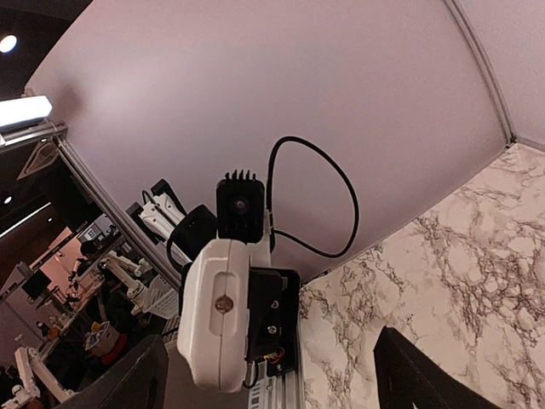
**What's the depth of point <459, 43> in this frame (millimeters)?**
Roughly 552 mm from the viewpoint.

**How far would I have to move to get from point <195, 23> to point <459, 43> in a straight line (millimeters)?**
Close to 644 mm.

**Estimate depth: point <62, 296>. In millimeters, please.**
2766 mm, roughly.

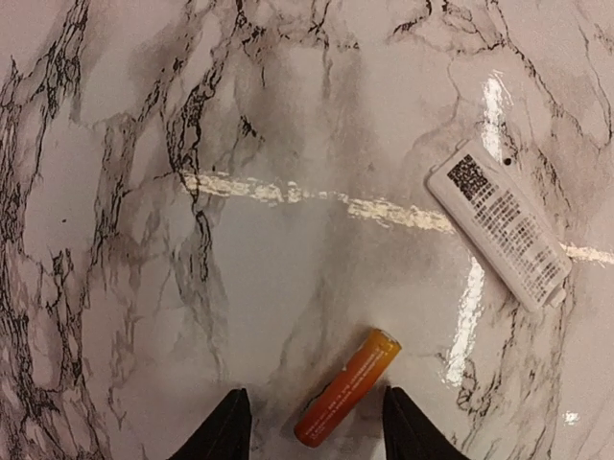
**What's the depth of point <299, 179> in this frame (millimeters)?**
Roughly 93 mm from the viewpoint.

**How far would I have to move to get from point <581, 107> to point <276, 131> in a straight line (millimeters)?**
Close to 119 mm.

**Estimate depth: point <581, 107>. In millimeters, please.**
91 mm, roughly.

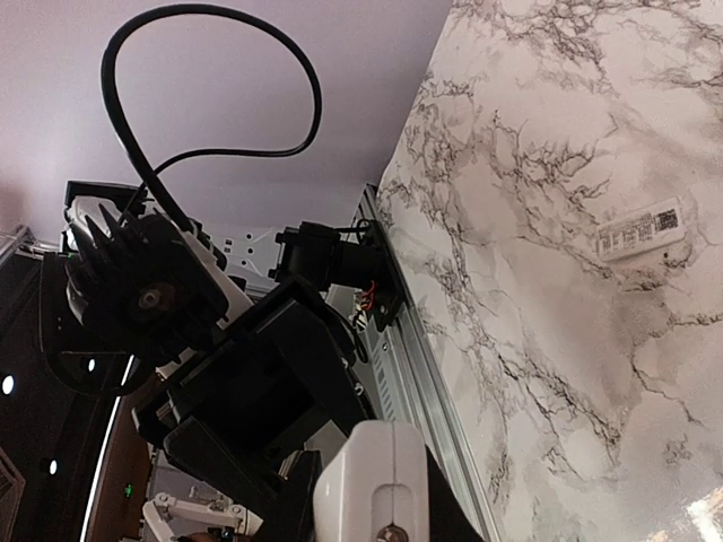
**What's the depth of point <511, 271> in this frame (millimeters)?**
Roughly 286 mm from the viewpoint.

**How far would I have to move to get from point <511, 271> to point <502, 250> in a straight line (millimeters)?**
Close to 25 mm.

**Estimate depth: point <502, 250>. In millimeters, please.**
304 mm, roughly.

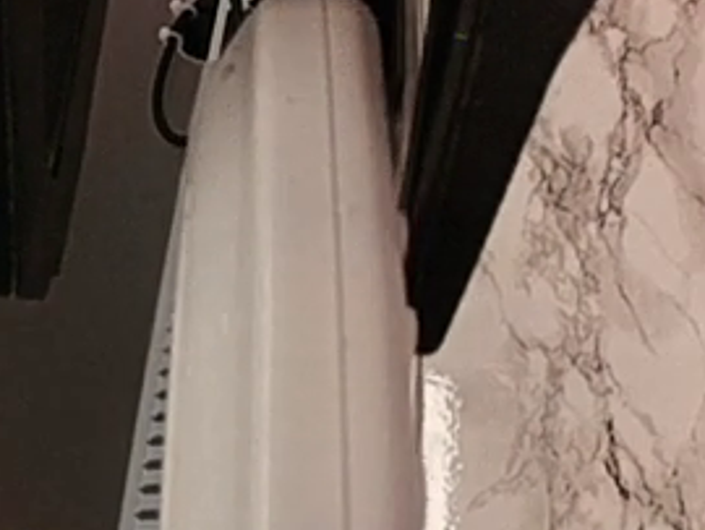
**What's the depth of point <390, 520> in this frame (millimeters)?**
Roughly 65 mm from the viewpoint.

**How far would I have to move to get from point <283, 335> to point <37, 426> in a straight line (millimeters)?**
Close to 362 mm.

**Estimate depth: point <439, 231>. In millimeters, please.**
92 mm, roughly.

